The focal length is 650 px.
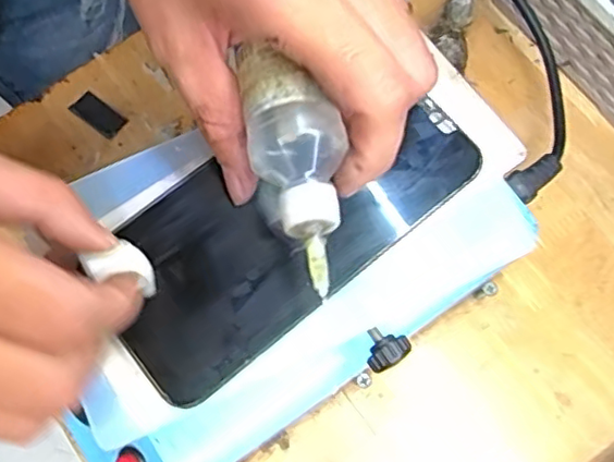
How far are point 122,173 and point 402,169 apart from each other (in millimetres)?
116

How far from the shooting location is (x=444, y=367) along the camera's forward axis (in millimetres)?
375

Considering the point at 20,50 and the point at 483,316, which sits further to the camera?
the point at 20,50

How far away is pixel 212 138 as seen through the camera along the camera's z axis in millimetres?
242

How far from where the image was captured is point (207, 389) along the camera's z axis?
23.7 centimetres

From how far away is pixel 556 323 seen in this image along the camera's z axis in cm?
37.8

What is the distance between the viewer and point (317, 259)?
0.697 feet

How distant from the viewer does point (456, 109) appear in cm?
27.2

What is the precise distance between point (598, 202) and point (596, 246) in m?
0.03

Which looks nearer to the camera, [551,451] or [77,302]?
[77,302]

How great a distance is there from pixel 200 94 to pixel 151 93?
0.684 feet

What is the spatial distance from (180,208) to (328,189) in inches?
2.87

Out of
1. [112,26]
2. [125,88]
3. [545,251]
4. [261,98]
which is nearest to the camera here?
[261,98]

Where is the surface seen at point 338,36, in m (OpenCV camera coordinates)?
(0.010, -0.060, 0.199)

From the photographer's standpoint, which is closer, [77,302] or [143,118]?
[77,302]

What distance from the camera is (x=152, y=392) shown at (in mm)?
242

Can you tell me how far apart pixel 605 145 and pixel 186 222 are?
28.7 centimetres

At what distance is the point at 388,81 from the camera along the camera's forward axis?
0.20m

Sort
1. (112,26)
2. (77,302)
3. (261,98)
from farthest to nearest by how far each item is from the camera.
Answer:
(112,26)
(261,98)
(77,302)

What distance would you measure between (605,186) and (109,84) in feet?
1.07

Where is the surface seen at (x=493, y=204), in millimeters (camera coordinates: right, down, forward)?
(76, -11, 266)

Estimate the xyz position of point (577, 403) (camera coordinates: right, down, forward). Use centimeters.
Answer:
(15.1, 9.6, 36.2)

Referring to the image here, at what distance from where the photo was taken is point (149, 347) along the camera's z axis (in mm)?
243
